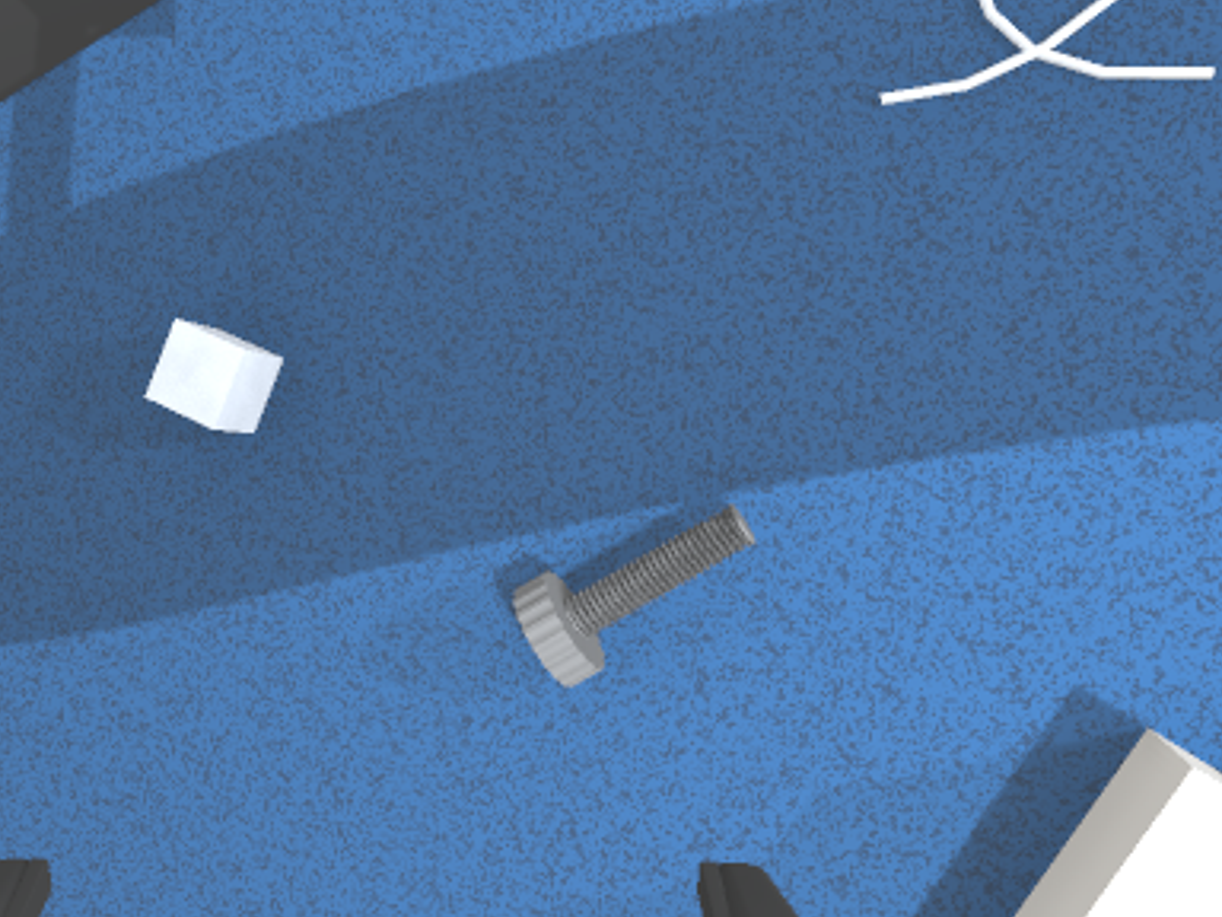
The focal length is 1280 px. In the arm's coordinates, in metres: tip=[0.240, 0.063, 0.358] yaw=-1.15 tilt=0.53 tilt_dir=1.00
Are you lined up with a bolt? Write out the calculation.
Bolt: at (615, 597)
Where the gripper would land: (729, 605)
Error right in the picture ≈ -0.036 m
Error up in the picture ≈ 0.004 m
Picture right, in the arm's axes = (cos(yaw), sin(yaw)) = (cos(-1.15), sin(-1.15)) = (0.408, -0.913)
Picture up, in the arm's axes = (-sin(yaw), cos(yaw)) = (0.913, 0.408)
Move = error right · picture right + error up · picture up = -0.036 · (0.408, -0.913) + 0.004 · (0.913, 0.408) = (-0.011, 0.035) m
New position = tip + move = (0.240, 0.063) + (-0.011, 0.035) = (0.229, 0.098) m
Distance to move = √((-0.011)² + 0.035²) = 0.037 m
Lined up (within 0.02 m)? 0.037 ≥ 0.02, so no
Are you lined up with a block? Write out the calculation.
Block: at (214, 377)
Where the gripper would land: (729, 605)
Error right in the picture ≈ -0.184 m
Error up in the picture ≈ 0.081 m
Picture right, in the arm's axes = (cos(yaw), sin(yaw)) = (cos(-1.15), sin(-1.15)) = (0.408, -0.913)
Picture up, in the arm's axes = (-sin(yaw), cos(yaw)) = (0.913, 0.408)
Move = error right · picture right + error up · picture up = -0.184 · (0.408, -0.913) + 0.081 · (0.913, 0.408) = (-0.001, 0.201) m
New position = tip + move = (0.240, 0.063) + (-0.001, 0.201) = (0.239, 0.264) m
Distance to move = √((-0.001)² + 0.201²) = 0.201 m
Lined up (within 0.02 m)? 0.201 ≥ 0.02, so no
